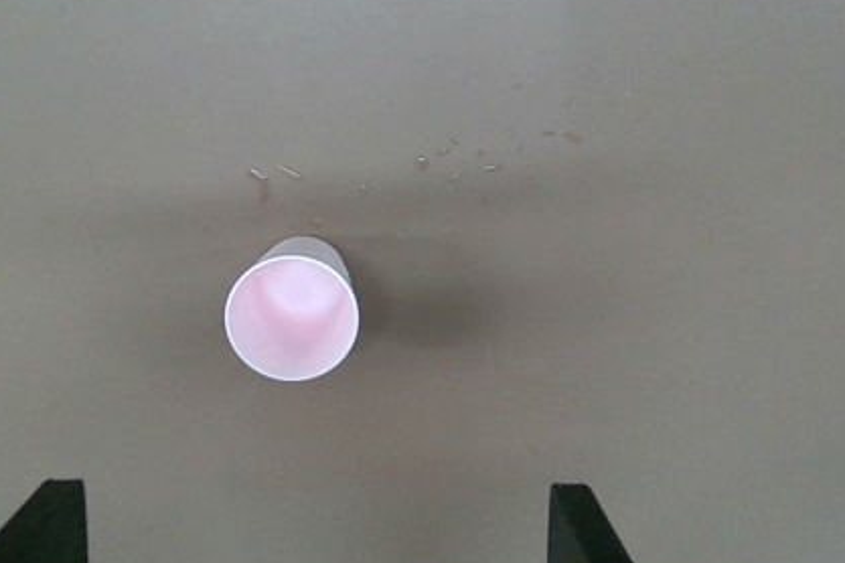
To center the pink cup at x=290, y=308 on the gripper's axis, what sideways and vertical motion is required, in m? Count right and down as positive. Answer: [-0.044, 0.039]
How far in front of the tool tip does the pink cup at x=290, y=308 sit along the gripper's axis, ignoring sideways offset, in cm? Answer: 36.1
